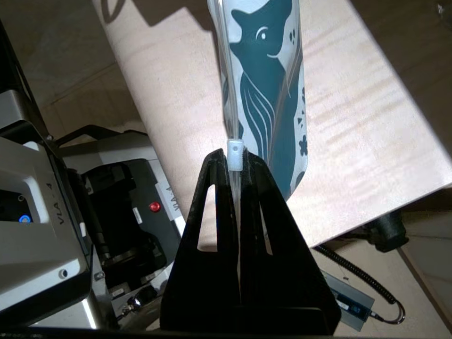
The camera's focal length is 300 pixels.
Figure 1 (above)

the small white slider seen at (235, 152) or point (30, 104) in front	The small white slider seen at (235, 152).
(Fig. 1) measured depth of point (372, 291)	94.3 cm.
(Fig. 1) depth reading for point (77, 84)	113.1 cm.
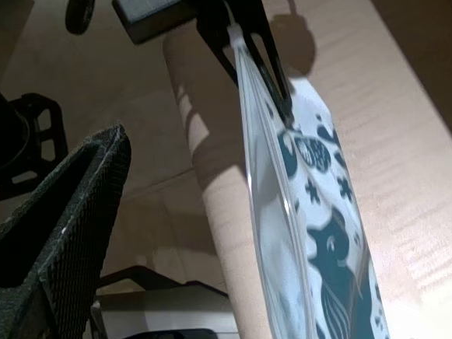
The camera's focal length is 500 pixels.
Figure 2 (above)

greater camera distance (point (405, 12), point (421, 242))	Point (405, 12).
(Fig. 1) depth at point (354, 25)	26.4 cm.
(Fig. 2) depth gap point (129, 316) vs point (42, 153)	27.3 cm.
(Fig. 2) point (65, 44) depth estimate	170.8 cm.
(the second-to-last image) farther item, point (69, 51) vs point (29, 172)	Point (69, 51).
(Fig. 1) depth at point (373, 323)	93.8 cm.
